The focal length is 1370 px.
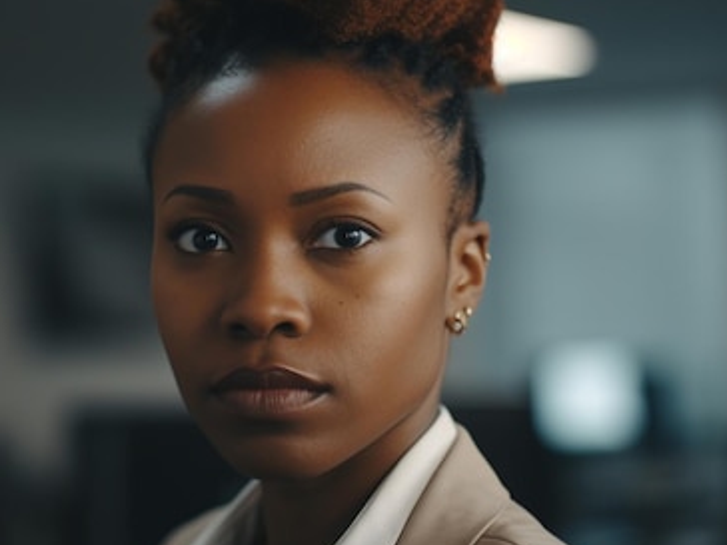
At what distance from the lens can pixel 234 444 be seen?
1036 millimetres

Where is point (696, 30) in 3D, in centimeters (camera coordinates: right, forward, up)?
(98, 409, 72)

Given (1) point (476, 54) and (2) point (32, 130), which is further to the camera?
(2) point (32, 130)

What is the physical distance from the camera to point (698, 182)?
4.46 metres

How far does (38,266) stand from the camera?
3.49m

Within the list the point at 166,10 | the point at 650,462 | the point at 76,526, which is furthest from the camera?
the point at 650,462

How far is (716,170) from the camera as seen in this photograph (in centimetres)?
449

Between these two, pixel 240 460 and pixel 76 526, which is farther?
pixel 76 526

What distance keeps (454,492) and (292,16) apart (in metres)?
0.39

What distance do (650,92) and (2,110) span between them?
2092 millimetres

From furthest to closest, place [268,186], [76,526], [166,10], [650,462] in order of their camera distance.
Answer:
[650,462]
[76,526]
[166,10]
[268,186]

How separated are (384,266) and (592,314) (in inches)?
140

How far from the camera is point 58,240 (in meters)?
3.50

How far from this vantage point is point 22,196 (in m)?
3.46

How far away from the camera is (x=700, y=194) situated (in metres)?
4.45

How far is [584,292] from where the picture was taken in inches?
177

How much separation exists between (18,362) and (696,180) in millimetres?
2256

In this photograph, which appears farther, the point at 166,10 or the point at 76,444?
the point at 76,444

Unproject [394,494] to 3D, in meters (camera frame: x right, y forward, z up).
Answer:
(0.02, 1.08, -0.17)

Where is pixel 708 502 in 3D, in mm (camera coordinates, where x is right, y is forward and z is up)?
(1022, 4086, -682)

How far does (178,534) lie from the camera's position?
1.52 m

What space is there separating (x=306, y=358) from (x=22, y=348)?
2592mm

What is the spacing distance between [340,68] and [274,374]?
238 millimetres
